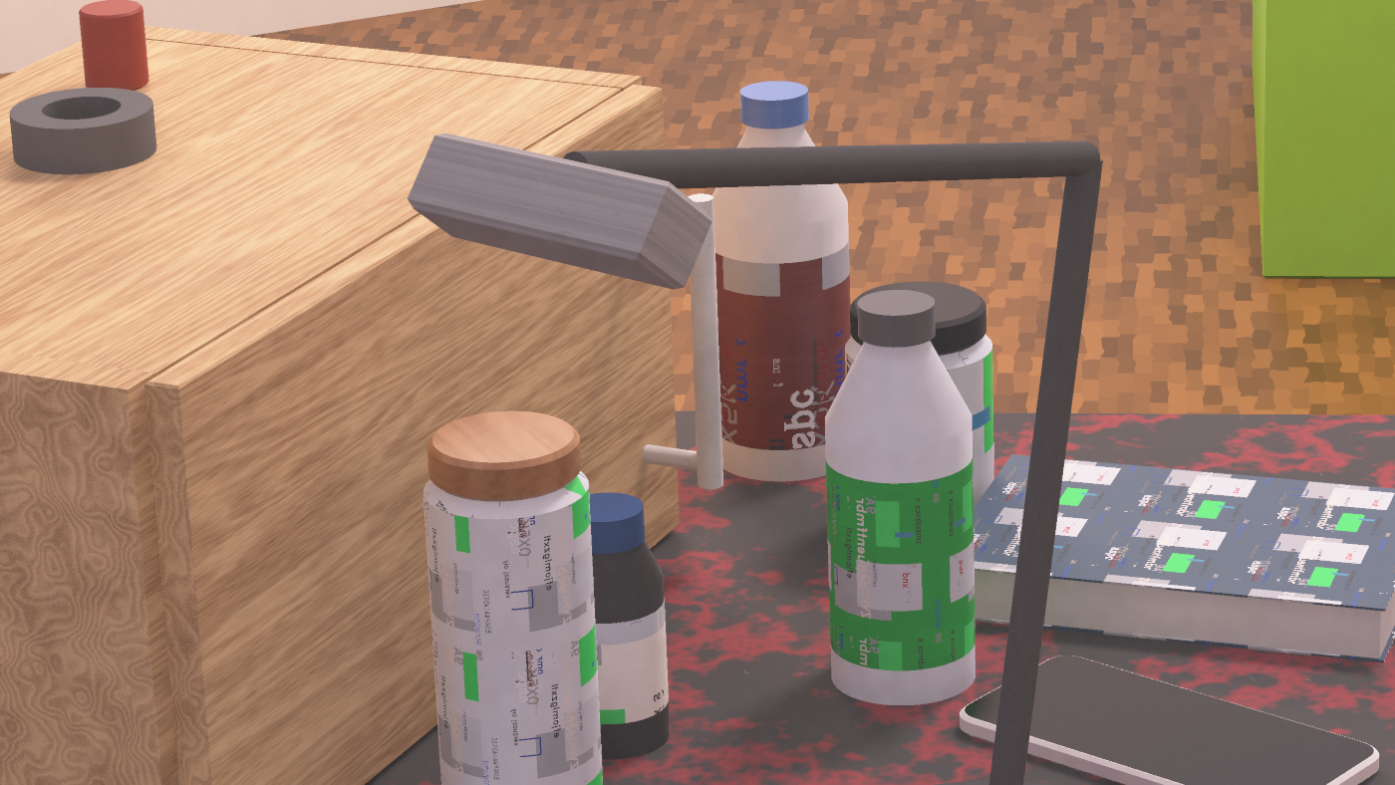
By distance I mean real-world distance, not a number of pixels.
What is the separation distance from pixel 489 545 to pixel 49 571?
6.14 inches

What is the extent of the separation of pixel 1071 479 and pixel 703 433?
164 millimetres

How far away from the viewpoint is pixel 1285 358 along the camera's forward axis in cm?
384.8

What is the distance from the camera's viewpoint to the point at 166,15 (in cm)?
493.7

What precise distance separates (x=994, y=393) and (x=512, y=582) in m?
2.297

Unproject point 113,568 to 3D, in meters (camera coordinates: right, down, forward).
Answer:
(-0.204, 0.062, 1.479)

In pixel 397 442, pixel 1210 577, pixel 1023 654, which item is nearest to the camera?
pixel 1023 654

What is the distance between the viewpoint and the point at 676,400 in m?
3.800

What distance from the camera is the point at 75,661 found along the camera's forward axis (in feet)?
4.924

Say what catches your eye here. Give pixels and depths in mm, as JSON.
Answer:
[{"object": "cylinder", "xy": [114, 45], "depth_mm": 1782}, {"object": "jar", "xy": [512, 602], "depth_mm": 1519}]

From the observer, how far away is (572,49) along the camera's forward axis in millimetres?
4886

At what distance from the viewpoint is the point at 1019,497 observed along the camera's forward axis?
1801mm

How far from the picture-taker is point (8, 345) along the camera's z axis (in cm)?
149.8

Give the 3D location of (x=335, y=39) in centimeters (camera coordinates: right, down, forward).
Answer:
(-42.5, -41.5, 496.2)

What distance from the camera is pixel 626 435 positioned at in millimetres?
1781

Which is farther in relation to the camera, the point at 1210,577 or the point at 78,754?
the point at 1210,577

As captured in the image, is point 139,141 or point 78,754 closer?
point 78,754

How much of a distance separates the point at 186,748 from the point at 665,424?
37.0cm
